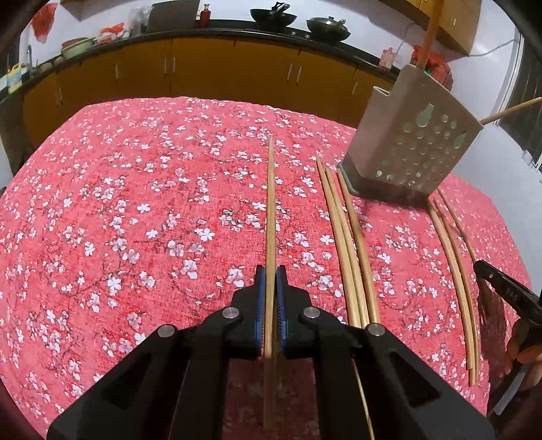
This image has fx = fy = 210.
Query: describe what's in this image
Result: A dark two-finger gripper is over a thin wooden stick on a red and white patterned surface, with more sticks and a beige utensil holder to the right and kitchen cabinets behind.
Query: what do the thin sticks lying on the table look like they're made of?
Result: Light-coloured wood or bamboo
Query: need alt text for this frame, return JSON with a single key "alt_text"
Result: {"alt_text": "Robot gripper above thin wooden sticks on a red patterned tabletop, next to a beige utensil holder in a kitchen"}
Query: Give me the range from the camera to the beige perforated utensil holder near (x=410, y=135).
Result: ~14.5 centimetres.
